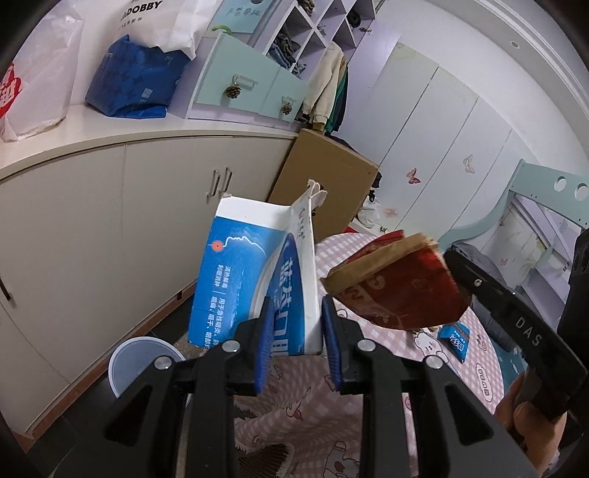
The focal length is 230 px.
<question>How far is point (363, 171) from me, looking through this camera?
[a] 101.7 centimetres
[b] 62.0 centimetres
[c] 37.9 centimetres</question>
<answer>a</answer>
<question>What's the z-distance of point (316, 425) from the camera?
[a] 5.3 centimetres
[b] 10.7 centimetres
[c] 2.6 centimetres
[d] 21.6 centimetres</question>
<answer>d</answer>
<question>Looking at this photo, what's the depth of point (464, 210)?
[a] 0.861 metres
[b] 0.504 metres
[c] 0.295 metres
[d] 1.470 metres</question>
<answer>d</answer>
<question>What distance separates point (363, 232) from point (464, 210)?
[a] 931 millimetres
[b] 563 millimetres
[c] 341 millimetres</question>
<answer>a</answer>
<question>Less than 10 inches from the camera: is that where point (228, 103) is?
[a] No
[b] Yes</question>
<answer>a</answer>
